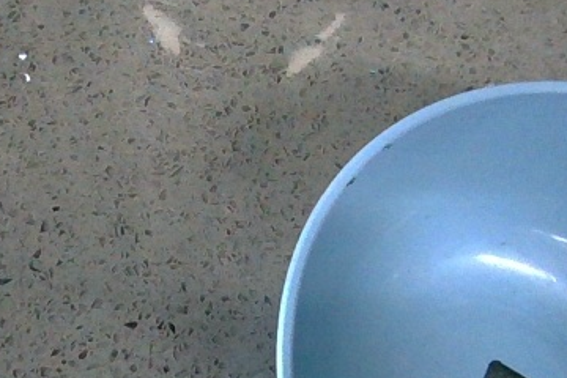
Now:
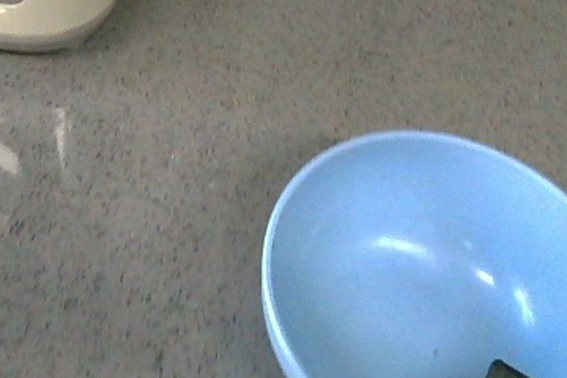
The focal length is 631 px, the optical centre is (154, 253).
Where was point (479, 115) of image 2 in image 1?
out of view
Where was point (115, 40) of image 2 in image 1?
out of view
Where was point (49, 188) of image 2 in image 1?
hidden
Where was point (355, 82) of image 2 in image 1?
out of view
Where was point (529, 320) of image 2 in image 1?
out of view
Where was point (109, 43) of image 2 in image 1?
out of view
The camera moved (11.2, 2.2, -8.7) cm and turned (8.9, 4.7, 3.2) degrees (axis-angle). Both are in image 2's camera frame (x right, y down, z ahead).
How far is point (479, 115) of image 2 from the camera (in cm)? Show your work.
Match in image 1: out of view, so can't triangulate
Depth by eye ≈ 33.1 cm
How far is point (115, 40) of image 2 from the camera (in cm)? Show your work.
Match in image 1: out of view, so can't triangulate
Depth by eye ≈ 34.6 cm
